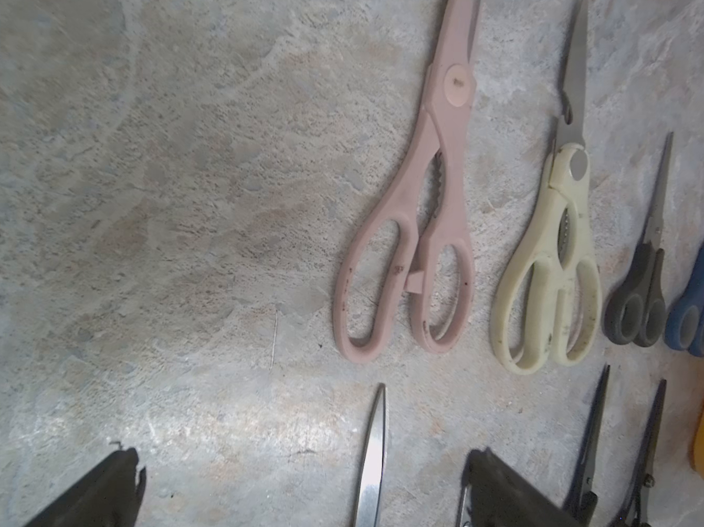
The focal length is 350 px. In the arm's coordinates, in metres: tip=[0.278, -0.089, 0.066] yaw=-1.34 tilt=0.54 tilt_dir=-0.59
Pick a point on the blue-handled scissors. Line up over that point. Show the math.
Blue-handled scissors: pixel (694, 326)
Going straight down, the gripper lands at: (252, 380)
Offset right in the picture ≈ 0.337 m
Offset up in the picture ≈ -0.013 m (measured parallel to the ground, though from here the point appears above the landing spot)
Picture right, in the arm's axes = (cos(yaw), sin(yaw)) = (cos(-1.34), sin(-1.34)) = (0.229, -0.973)
Picture up, in the arm's axes = (-sin(yaw), cos(yaw)) = (0.973, 0.229)
Move = offset right · picture right + offset up · picture up = 0.337 · (0.229, -0.973) + (-0.013) · (0.973, 0.229) = (0.065, -0.331) m
Target = tip + move = (0.278, -0.089) + (0.065, -0.331) = (0.343, -0.420) m
Distance to move = √(0.065² + (-0.331)²) = 0.337 m
Lined up before the move (within 0.02 m)? 0.337 ≥ 0.02, so no
